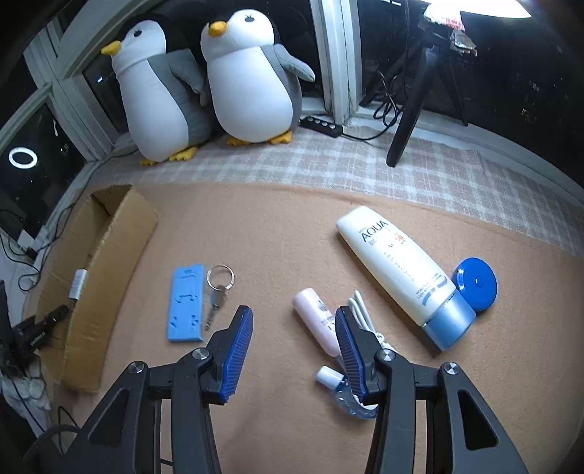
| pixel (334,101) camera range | 11 inches |
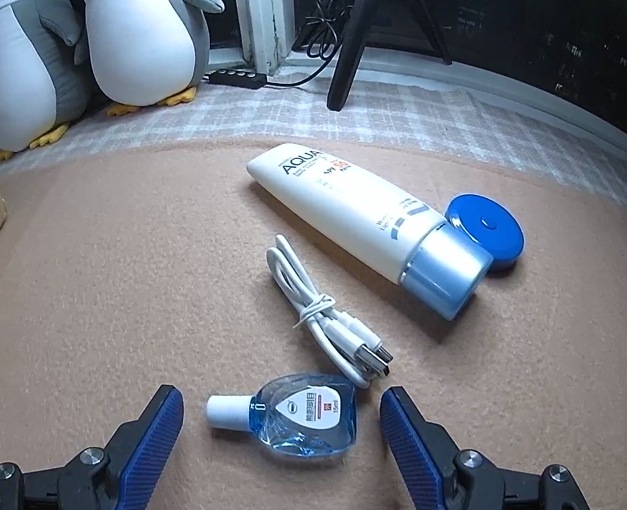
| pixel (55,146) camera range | 11 inches |
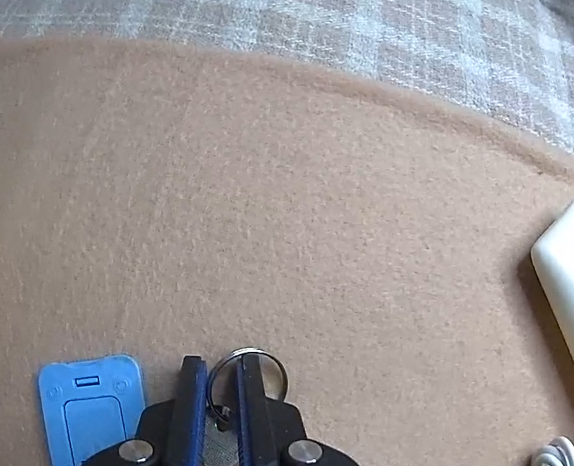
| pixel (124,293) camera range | 5 inches |
